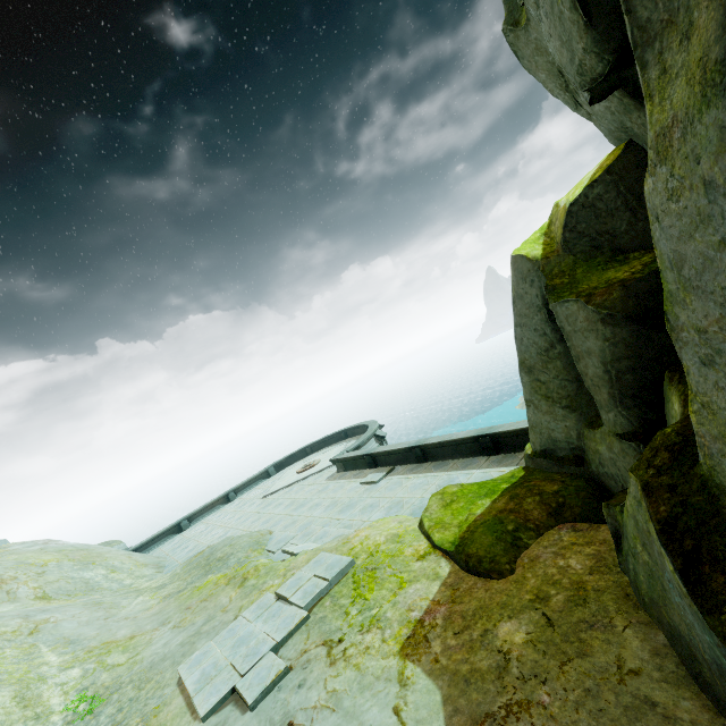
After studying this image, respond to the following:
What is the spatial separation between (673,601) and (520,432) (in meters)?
8.54

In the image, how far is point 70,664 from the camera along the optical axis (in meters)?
9.93

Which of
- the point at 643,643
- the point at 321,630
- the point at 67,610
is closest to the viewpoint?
the point at 643,643

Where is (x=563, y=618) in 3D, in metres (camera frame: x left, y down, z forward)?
(-2.80, 3.58, 5.08)

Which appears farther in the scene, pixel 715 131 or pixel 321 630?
pixel 321 630

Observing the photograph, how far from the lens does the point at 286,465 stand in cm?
3212

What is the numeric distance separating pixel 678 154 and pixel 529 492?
22.6 ft

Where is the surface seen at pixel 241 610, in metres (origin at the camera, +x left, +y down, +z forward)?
(3.24, 6.59, 9.66)

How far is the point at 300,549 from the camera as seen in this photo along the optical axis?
12.0 metres

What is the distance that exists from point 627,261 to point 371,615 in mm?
8197

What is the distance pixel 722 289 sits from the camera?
3.01 metres

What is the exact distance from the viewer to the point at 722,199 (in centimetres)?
274

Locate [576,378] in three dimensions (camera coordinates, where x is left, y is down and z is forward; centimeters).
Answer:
(-468, 33, 794)

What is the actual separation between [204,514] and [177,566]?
9.31 m

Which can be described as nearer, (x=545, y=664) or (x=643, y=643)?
(x=643, y=643)

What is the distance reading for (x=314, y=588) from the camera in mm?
8625

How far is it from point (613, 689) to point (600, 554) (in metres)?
2.22

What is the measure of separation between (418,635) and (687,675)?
3.56 m

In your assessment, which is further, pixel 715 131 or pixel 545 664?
pixel 545 664

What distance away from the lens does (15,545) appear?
66.4 ft

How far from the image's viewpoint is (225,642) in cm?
834

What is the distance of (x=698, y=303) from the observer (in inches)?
130

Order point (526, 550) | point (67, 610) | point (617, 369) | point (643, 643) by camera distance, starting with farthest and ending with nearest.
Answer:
1. point (67, 610)
2. point (526, 550)
3. point (617, 369)
4. point (643, 643)
